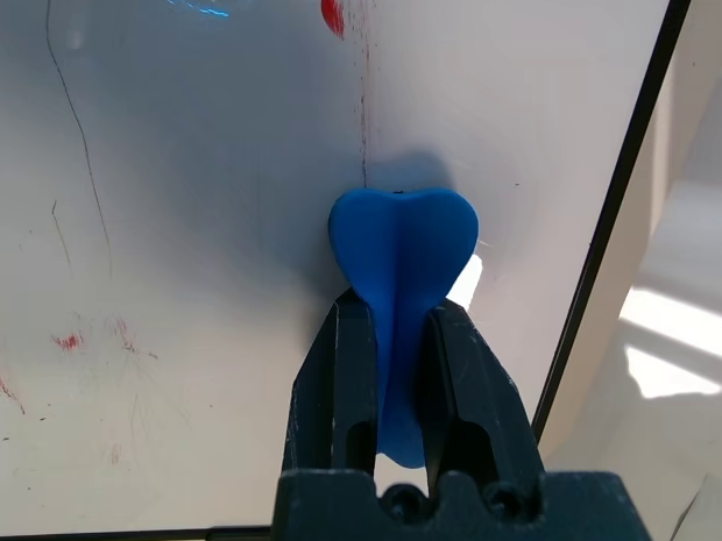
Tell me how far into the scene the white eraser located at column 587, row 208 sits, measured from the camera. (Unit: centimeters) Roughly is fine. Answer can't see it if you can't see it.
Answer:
can't see it
The spot at pixel column 455, row 206 is how far from the camera? (Unit: centimeters) Roughly is fine.
Answer:
11 cm.
Locate the blue eraser with one point. Answer can't see it if you can't see it.
Answer:
column 403, row 243
